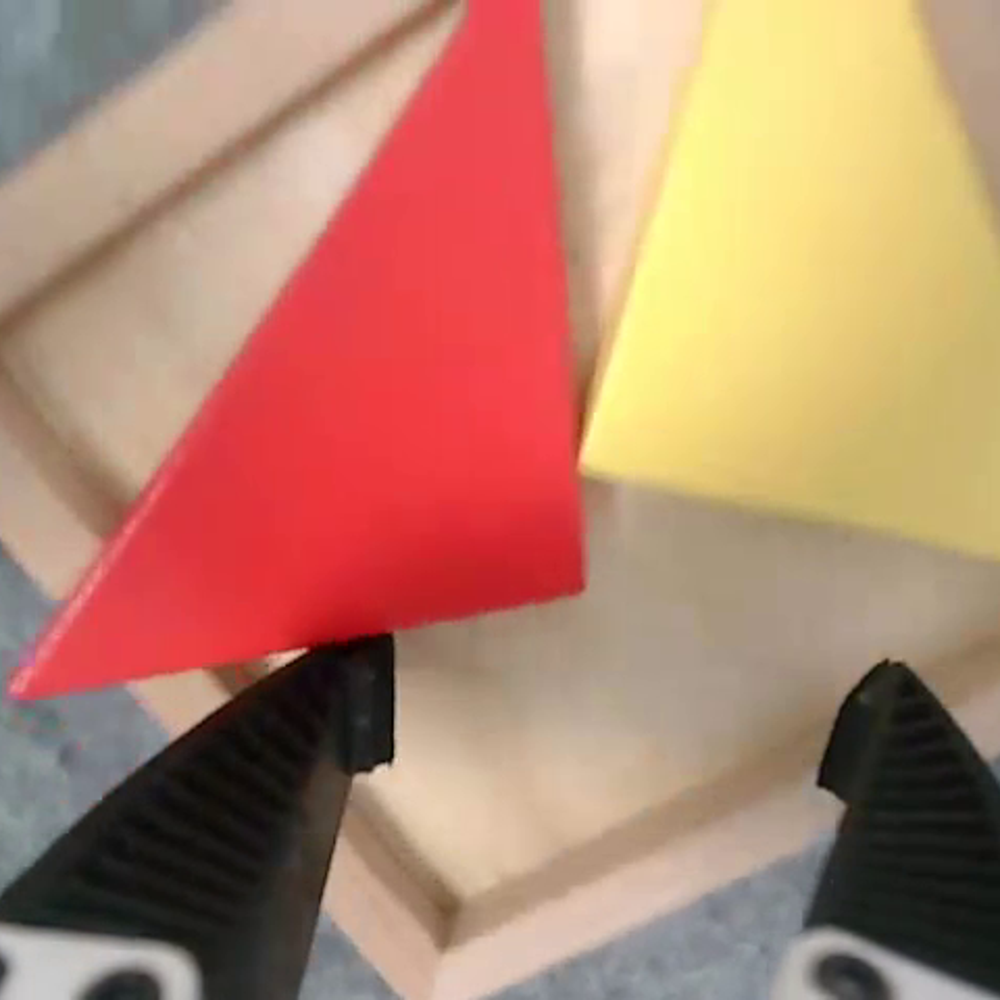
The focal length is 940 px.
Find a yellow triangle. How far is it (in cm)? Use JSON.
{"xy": [832, 311], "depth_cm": 10.9}
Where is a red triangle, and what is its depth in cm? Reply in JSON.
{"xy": [371, 457], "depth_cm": 11.4}
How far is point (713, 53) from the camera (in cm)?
10.1
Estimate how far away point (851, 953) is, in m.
0.070
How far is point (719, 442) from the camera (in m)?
0.115
